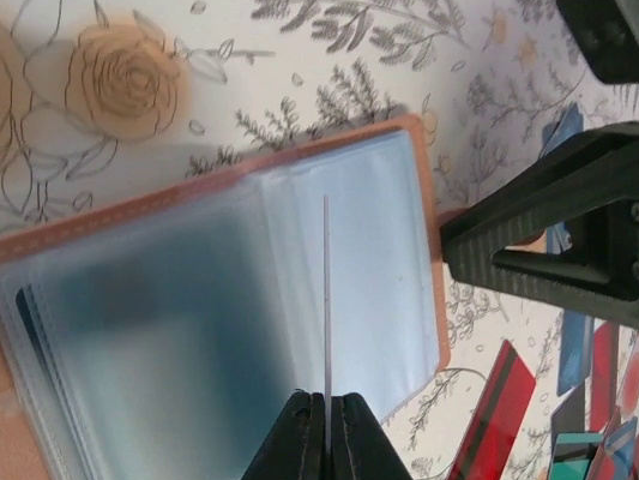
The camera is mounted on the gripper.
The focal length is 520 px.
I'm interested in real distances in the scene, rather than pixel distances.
Operator: How distant is the point at (x=341, y=43) from the point at (x=161, y=220)?
Robot: Best guess: 8.6cm.
Operator: Find the distance between the point at (x=156, y=405) and the point at (x=166, y=448).
Robot: Estimated: 1.2cm.
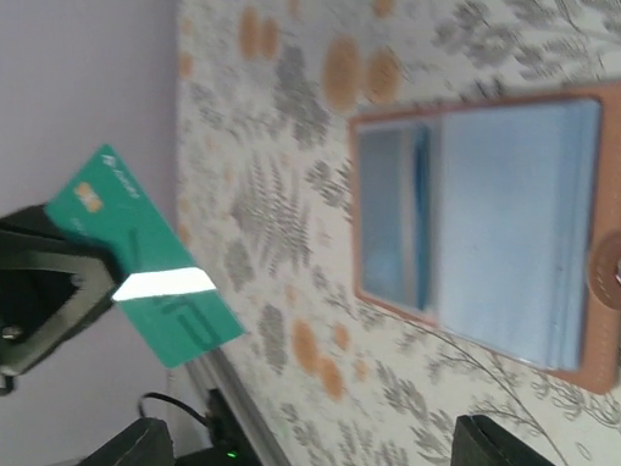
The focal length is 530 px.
Operator: How distant is the point at (x=582, y=248) from the point at (x=200, y=427)?
Robot: Best guess: 58.9cm.
Operator: Find the distance between the point at (x=348, y=75) and the point at (x=76, y=282).
Robot: Estimated: 18.4cm.
